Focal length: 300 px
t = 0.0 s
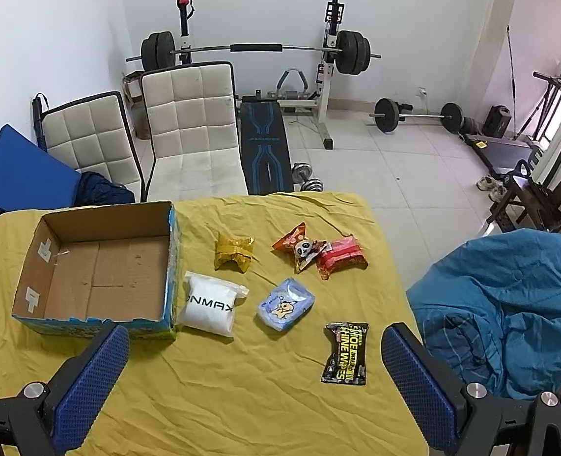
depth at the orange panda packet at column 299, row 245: 604 millimeters
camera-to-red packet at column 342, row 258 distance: 604 millimeters
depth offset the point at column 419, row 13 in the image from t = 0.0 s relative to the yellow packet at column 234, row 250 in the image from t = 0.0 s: 1095 millimeters
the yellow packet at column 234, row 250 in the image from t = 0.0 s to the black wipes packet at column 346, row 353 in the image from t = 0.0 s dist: 291 millimeters
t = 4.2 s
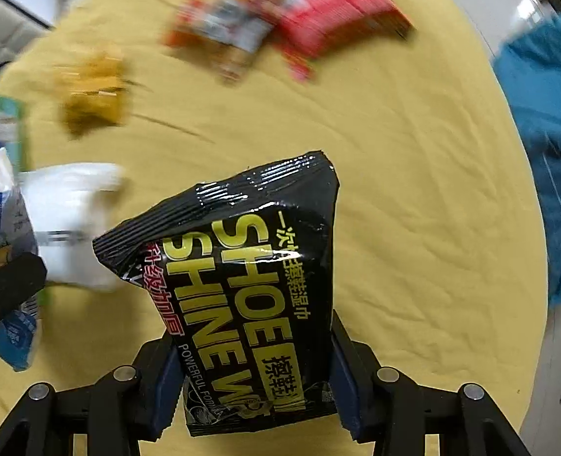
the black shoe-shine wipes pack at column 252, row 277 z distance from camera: 85 millimeters
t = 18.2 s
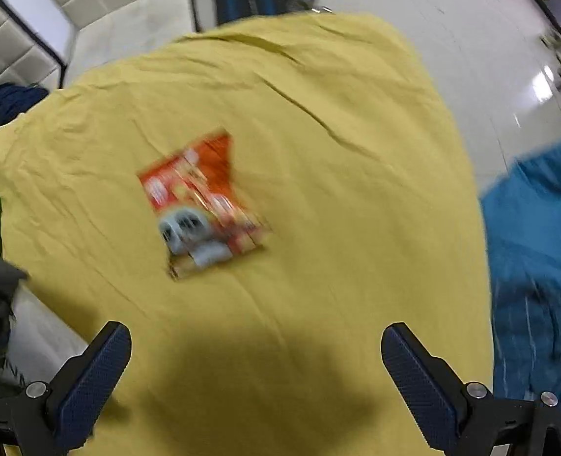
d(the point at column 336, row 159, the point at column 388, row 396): 170 millimeters
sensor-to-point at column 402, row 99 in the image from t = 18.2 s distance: 209 millimeters
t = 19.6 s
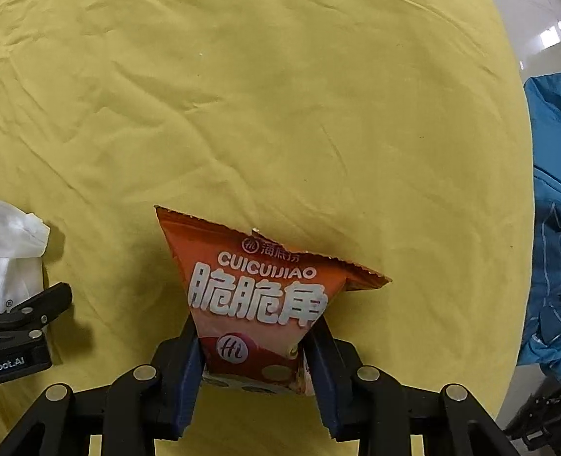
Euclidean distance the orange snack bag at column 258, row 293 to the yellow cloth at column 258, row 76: 95 millimeters
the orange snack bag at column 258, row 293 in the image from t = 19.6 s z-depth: 88 millimeters
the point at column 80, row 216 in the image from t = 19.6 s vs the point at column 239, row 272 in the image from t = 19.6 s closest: The point at column 239, row 272 in the image from t = 19.6 s
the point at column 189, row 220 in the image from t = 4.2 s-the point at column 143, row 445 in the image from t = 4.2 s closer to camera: The point at column 189, row 220 in the image from t = 4.2 s
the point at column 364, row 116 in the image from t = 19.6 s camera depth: 122 millimeters
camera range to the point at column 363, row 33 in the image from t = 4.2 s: 173 millimeters
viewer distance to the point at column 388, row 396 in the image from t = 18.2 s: 180 millimeters
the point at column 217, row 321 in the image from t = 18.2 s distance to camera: 202 millimeters
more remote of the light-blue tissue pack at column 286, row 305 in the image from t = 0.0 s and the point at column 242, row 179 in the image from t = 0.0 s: The point at column 242, row 179 in the image from t = 0.0 s
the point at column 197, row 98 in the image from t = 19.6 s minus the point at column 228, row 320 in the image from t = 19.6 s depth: 43 millimeters
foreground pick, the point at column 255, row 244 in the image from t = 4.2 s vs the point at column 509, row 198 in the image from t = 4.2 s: The point at column 255, row 244 in the image from t = 4.2 s
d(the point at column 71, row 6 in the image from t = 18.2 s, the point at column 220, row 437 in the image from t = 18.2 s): 1068 millimeters
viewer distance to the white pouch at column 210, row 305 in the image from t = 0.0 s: 506 millimeters
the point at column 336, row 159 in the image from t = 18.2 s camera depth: 204 millimeters
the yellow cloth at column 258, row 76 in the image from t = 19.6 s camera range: 124 millimeters
